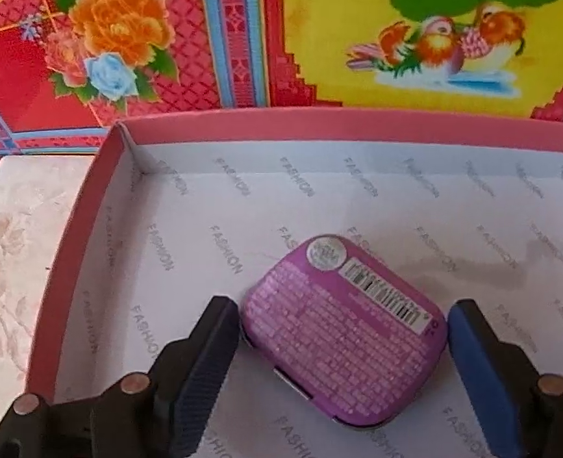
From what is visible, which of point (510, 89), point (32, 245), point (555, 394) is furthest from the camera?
point (32, 245)

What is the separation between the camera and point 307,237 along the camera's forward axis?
148 mm

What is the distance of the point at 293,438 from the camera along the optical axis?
0.366 feet

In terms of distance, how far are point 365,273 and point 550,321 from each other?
0.253ft

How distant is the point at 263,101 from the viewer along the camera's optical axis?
0.492ft

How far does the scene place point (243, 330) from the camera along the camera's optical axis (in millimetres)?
120

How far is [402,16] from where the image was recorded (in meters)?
0.111

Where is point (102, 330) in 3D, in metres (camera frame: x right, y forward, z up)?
(-0.066, 0.131, -0.037)

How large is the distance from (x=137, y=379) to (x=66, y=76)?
130 millimetres

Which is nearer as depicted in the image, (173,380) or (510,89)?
(173,380)

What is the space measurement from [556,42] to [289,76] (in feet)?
0.330

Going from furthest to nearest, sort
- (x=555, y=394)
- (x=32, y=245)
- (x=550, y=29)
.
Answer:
1. (x=32, y=245)
2. (x=550, y=29)
3. (x=555, y=394)

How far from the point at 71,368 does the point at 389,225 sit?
12.7 centimetres

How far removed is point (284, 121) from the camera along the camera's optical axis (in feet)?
0.481

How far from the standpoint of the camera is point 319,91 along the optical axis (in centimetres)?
14.3

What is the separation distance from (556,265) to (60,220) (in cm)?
21.5

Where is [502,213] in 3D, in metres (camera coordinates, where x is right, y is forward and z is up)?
(0.092, 0.148, 0.006)

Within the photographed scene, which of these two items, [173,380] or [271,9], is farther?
[271,9]

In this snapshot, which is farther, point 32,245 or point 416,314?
point 32,245

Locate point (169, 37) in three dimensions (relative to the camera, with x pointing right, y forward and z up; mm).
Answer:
(-42, 126, 67)

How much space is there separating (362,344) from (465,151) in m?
0.095

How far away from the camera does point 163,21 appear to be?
12.1 centimetres

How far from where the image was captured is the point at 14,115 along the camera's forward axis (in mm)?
164
